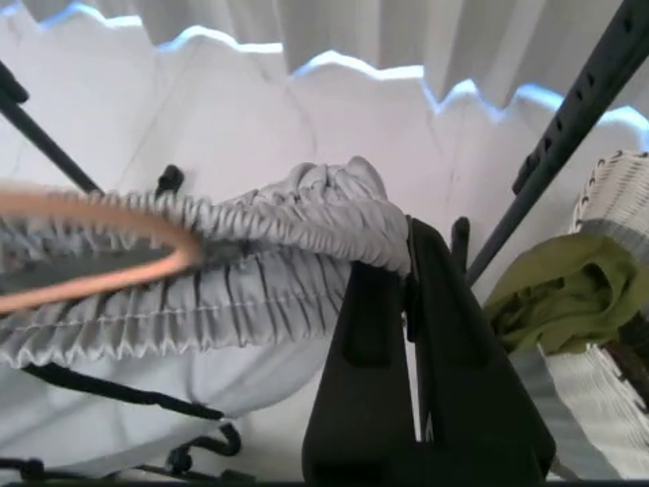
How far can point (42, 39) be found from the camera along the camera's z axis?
136.4cm

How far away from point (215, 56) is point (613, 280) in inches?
48.72

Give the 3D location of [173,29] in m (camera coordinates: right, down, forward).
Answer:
(-0.433, -0.620, 1.291)

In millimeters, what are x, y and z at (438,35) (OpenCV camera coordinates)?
(287, -522, 1070)

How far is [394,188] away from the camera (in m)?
1.089

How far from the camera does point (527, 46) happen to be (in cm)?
98.5

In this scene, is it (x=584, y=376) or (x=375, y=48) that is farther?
(x=375, y=48)

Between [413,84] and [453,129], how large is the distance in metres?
0.187

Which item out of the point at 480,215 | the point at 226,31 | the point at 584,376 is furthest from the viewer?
the point at 226,31

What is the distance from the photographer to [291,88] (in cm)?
124.4

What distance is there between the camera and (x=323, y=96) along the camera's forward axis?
1.228 m

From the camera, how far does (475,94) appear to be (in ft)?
3.921

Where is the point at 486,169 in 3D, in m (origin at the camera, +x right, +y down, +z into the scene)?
(0.419, -0.192, 1.099)

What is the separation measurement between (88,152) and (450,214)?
37.09 inches

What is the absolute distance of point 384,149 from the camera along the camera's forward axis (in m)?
1.142

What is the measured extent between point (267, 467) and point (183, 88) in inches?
39.35

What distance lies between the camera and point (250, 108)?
1216mm

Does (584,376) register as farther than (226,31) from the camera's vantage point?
No

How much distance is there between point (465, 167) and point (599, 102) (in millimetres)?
747

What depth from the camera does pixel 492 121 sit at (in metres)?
1.172

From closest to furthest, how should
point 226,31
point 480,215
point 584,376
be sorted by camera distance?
1. point 584,376
2. point 480,215
3. point 226,31

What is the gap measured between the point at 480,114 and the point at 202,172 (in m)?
0.767

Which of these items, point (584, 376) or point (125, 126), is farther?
point (125, 126)
